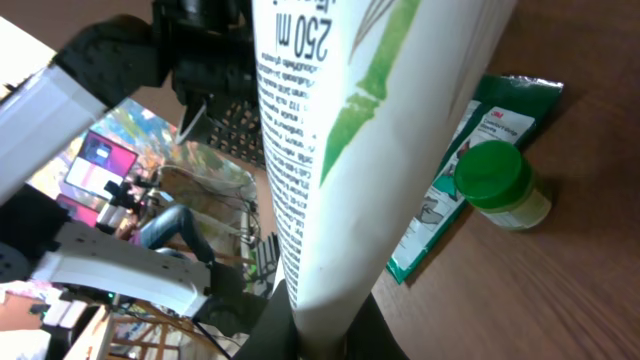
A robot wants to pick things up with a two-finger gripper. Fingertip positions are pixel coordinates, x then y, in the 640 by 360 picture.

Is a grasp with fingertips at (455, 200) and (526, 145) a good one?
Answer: Yes

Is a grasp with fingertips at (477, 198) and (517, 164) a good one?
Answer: No

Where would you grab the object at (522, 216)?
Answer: [[464, 209], [537, 154]]

